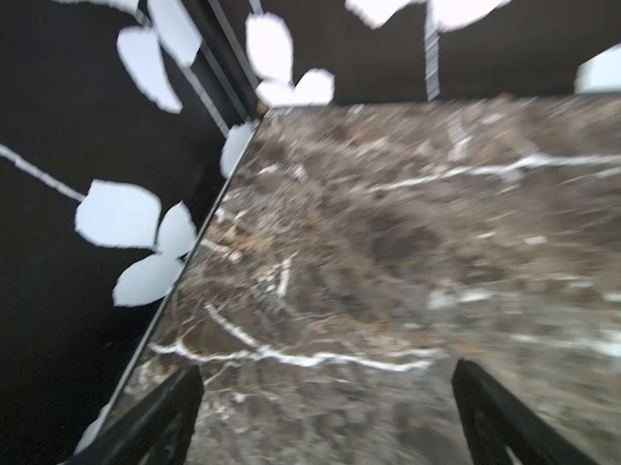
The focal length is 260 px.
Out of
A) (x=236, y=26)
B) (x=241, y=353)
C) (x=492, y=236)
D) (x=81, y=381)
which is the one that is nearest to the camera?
(x=492, y=236)

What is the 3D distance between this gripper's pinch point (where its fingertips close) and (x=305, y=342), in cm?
15.0

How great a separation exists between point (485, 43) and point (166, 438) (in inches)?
16.29

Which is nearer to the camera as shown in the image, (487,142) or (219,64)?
(487,142)

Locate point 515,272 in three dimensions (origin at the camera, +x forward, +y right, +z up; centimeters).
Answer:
(20.9, 17.1, -3.1)

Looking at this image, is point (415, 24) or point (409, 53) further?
point (409, 53)

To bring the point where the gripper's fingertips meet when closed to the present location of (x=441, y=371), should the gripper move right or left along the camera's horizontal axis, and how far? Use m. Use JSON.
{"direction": "right", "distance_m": 0.095}

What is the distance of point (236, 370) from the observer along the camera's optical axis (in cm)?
24.7

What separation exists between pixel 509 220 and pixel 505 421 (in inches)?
8.50

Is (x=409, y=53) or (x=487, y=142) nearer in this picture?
(x=487, y=142)

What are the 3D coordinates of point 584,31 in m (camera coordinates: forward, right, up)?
(0.249, 0.283, 0.194)

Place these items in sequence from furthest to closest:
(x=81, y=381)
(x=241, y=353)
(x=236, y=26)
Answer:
1. (x=236, y=26)
2. (x=81, y=381)
3. (x=241, y=353)

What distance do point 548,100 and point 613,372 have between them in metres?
0.258

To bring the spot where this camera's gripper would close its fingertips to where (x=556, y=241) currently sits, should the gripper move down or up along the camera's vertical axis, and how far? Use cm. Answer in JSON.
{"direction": "up", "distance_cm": 4.1}

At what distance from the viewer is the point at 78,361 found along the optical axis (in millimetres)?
294

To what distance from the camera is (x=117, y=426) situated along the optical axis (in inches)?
2.75

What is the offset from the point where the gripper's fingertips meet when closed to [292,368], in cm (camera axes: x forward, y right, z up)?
(13.6, -2.0, -6.3)

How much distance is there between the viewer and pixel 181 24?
34.1 cm

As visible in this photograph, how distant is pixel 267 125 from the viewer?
16.09 inches

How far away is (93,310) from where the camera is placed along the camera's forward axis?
0.299 meters

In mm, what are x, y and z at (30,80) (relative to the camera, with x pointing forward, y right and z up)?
(234, -241, 123)

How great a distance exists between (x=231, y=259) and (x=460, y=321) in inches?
9.42

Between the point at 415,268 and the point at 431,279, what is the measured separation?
0.63 inches

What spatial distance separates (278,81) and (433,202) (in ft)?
1.011

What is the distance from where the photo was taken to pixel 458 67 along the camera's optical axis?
0.315m

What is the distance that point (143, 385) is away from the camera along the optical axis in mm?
270

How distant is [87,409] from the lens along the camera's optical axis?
0.306 meters
